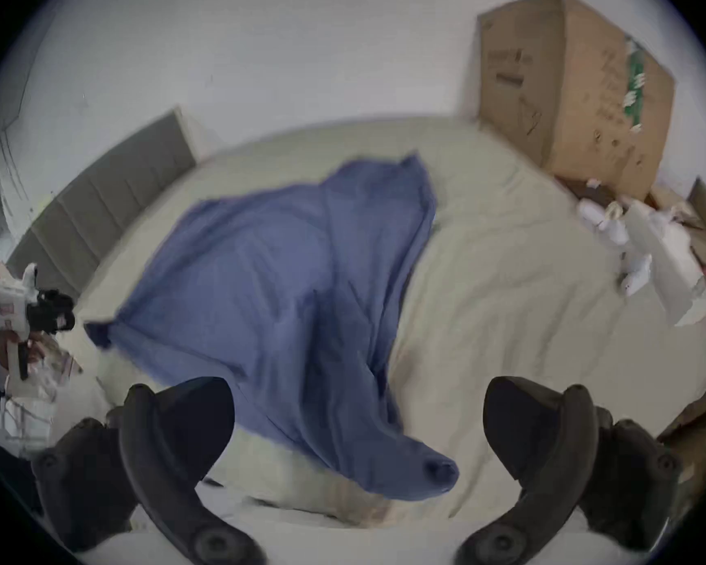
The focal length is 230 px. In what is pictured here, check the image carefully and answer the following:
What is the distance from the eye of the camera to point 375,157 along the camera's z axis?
1.692 ft

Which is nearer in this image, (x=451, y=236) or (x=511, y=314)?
(x=511, y=314)

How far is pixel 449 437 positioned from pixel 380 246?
23.9 cm

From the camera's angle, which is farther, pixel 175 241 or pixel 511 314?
pixel 175 241

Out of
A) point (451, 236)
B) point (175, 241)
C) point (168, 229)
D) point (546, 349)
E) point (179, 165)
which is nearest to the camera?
point (546, 349)

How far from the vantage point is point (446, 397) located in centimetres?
19.3

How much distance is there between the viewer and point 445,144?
0.533 meters

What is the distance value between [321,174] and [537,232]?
46.4 cm

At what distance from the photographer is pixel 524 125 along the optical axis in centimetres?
43.8

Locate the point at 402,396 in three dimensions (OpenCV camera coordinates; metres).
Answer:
(0.046, 0.109, 0.201)

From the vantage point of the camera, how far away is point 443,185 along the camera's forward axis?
394 mm

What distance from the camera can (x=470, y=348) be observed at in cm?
21.6

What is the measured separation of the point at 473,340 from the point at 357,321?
126 mm

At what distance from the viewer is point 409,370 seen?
0.216 m

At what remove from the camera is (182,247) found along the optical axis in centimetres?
41.2

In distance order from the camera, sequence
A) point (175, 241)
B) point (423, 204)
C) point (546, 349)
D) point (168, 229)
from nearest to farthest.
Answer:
point (546, 349), point (423, 204), point (175, 241), point (168, 229)

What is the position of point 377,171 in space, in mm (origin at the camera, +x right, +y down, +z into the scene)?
(45, -205, 393)

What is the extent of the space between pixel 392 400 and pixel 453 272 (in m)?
0.169

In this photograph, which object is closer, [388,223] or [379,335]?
[379,335]

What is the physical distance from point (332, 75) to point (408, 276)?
1.001m

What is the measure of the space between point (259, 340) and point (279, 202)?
280 millimetres

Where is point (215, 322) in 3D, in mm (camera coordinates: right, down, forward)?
(-192, 57, 284)

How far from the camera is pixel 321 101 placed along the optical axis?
82.8 centimetres
